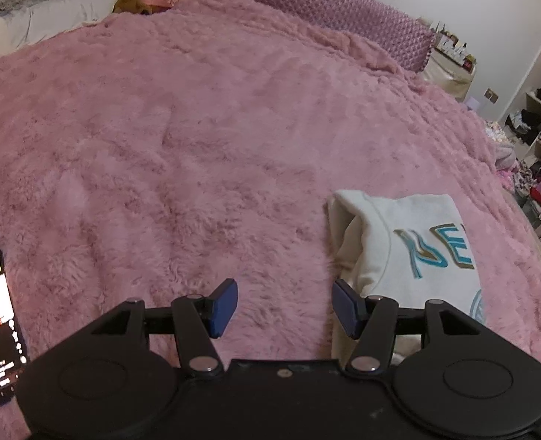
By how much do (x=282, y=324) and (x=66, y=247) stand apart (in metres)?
0.234

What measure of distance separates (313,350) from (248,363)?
0.663 ft

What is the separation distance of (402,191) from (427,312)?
0.433 meters

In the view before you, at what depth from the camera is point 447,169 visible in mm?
615

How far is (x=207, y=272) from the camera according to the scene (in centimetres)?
26.0

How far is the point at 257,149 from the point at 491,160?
3.603ft

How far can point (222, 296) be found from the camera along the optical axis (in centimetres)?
11.5

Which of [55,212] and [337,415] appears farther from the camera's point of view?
[55,212]

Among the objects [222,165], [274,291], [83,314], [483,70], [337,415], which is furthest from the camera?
[483,70]

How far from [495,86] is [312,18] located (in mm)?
1961

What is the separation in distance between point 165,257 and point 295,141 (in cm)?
30.5

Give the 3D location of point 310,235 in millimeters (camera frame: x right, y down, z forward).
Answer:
(48, 19, 332)

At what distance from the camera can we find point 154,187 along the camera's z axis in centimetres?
30.9

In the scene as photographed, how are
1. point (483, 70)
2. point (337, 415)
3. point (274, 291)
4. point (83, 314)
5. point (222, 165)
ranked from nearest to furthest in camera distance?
1. point (337, 415)
2. point (83, 314)
3. point (274, 291)
4. point (222, 165)
5. point (483, 70)

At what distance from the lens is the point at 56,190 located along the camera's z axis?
10.15 inches

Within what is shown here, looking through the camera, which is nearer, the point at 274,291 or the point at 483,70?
the point at 274,291

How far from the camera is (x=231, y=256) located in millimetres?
278

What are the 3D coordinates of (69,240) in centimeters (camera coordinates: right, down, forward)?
(-21.1, 2.2, 23.1)

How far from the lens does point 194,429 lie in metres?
0.041

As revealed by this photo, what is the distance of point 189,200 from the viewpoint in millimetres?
310

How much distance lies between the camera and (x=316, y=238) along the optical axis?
0.331 metres

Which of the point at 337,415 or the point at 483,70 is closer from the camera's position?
the point at 337,415

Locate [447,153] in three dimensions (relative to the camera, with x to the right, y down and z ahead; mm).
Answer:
(537, -204, 697)
